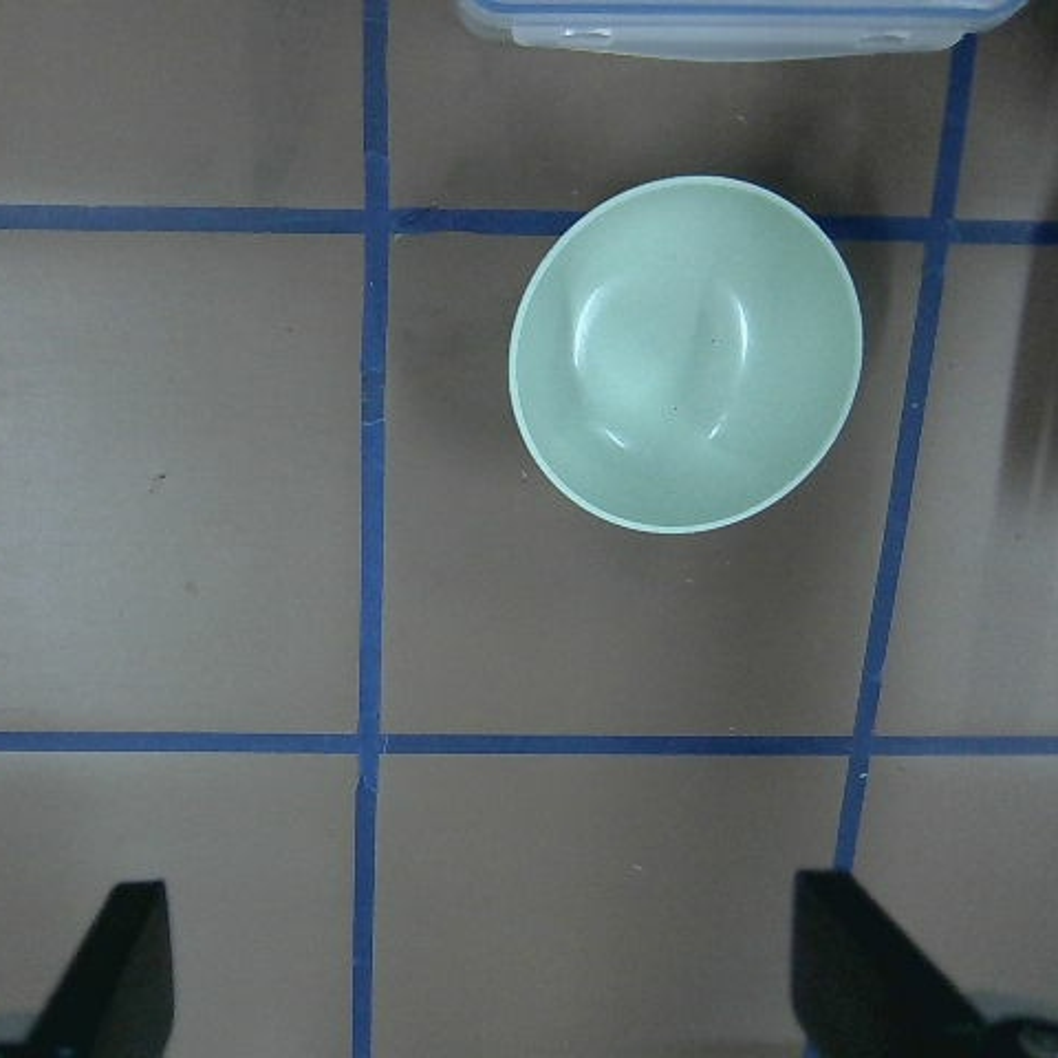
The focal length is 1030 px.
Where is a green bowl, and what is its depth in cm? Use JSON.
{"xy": [686, 364], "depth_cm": 44.3}
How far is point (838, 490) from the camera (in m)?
0.465
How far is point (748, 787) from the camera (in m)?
0.504
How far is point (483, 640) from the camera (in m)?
0.481
